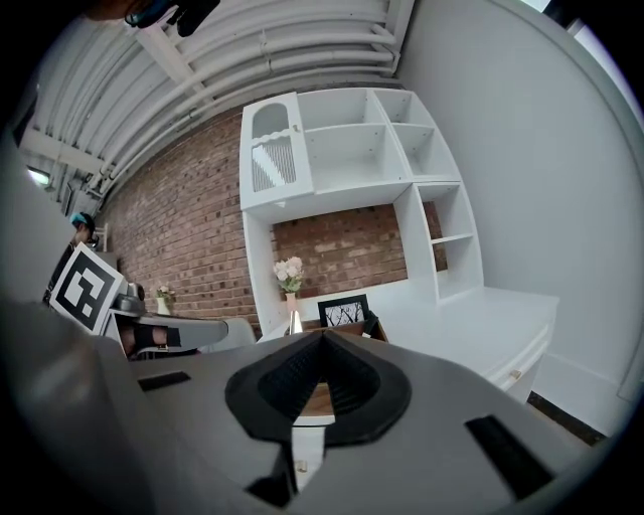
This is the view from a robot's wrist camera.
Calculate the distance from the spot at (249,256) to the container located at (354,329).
I'd say 0.466 m.

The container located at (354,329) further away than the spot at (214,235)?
No

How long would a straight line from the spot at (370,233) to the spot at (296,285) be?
They're about 0.500 m apart.

